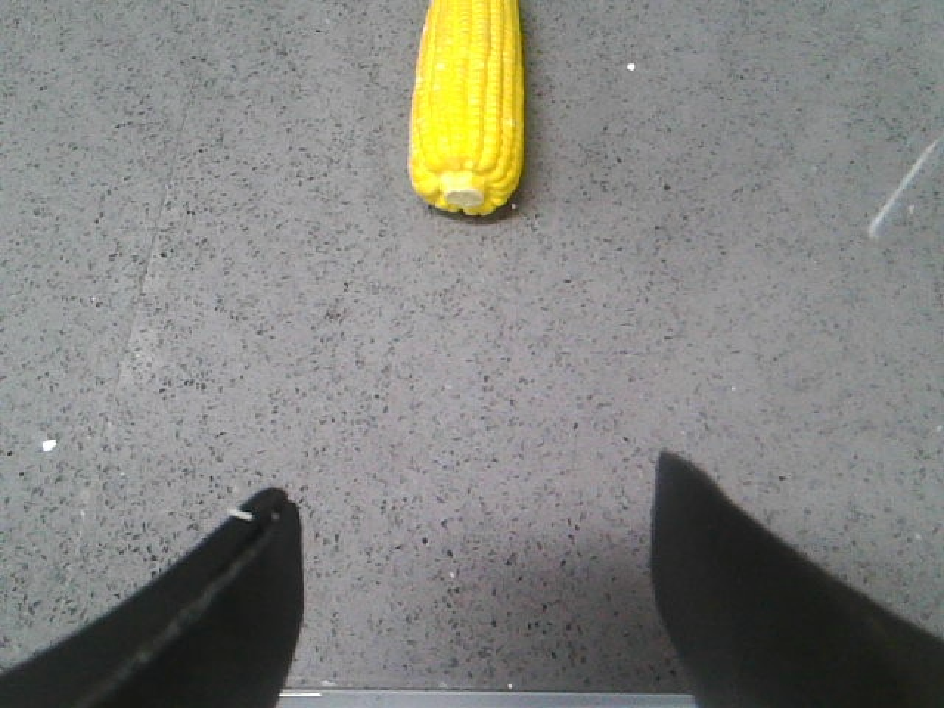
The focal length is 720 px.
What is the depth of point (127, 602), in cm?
8.1
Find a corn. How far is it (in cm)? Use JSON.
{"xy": [466, 121], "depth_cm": 31.1}
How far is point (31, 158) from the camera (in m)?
0.35
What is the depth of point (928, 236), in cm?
33.7
